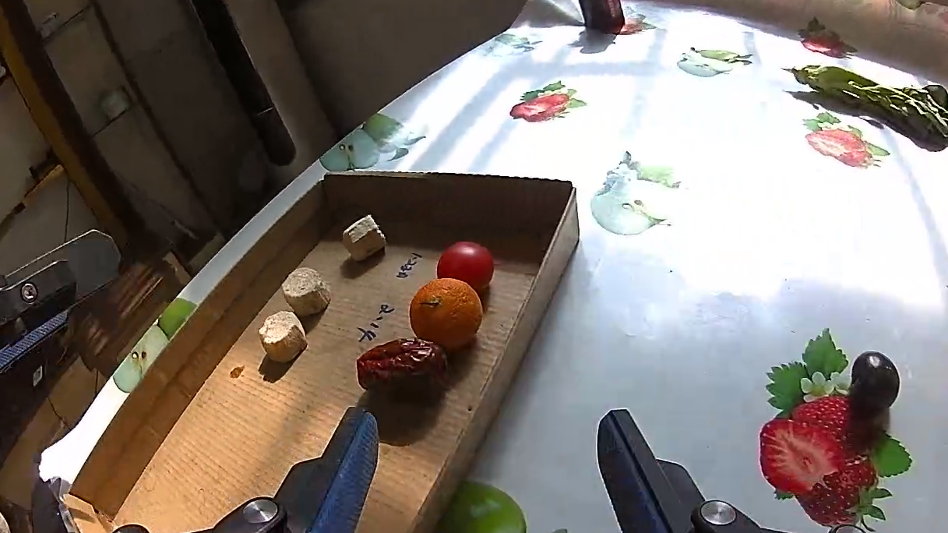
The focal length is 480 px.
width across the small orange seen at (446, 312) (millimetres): 34
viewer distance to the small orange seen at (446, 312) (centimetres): 22.4
